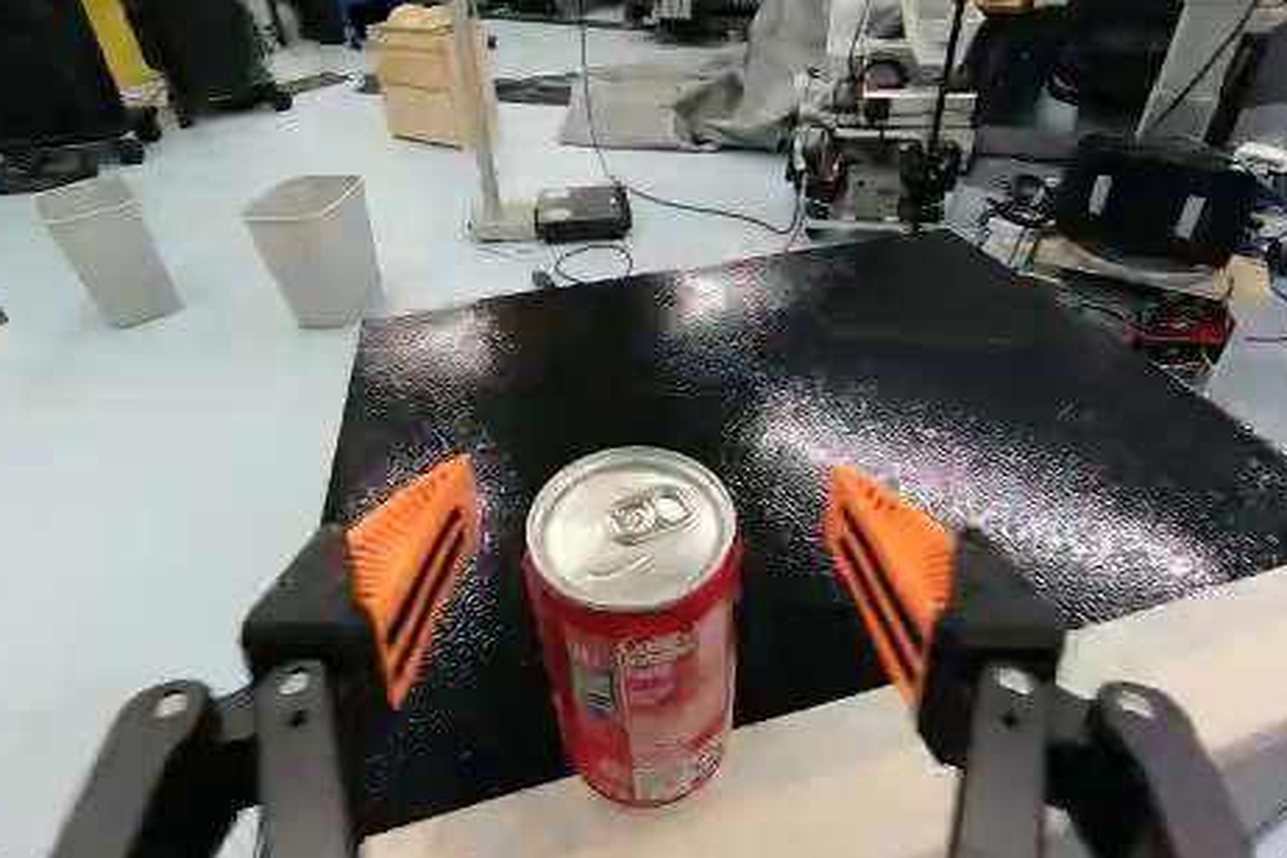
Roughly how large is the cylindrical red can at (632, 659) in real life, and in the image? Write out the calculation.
Actual size ≈ 11.1 cm
Edges: (632, 449), (632, 803)
Size in the image = 803 - 449 = 354 px
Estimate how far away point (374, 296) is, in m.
2.051
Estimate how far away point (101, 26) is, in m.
3.736
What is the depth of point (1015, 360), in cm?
39.9
